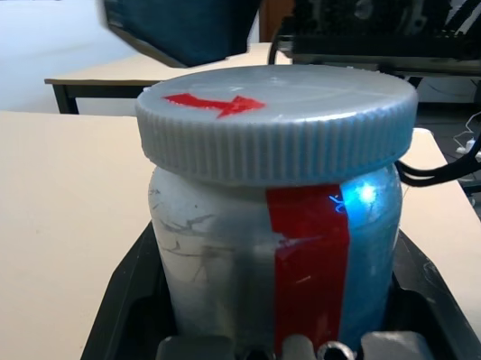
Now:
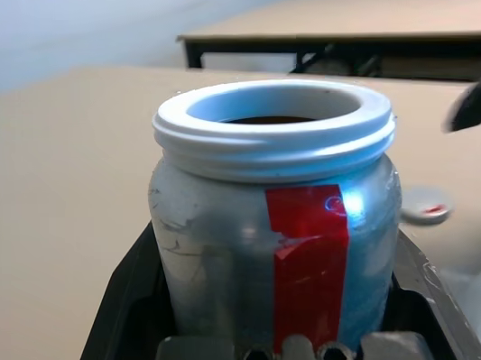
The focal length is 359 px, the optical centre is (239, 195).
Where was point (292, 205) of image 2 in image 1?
moved
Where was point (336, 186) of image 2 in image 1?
moved
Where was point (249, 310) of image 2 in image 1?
on the gripper
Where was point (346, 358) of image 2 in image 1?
on the gripper
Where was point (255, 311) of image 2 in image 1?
on the gripper
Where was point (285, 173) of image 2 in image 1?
moved
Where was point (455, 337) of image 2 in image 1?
on the gripper
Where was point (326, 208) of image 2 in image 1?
moved
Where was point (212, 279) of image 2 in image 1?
on the gripper
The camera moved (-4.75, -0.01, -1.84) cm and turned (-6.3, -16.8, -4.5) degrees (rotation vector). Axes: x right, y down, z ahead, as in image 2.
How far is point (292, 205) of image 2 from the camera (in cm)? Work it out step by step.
In image 1: it moved, so can't triangulate
Estimated depth ≈ 6.4 cm
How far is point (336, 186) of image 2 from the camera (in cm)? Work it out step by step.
In image 1: it moved, so can't triangulate
Estimated depth ≈ 6.6 cm
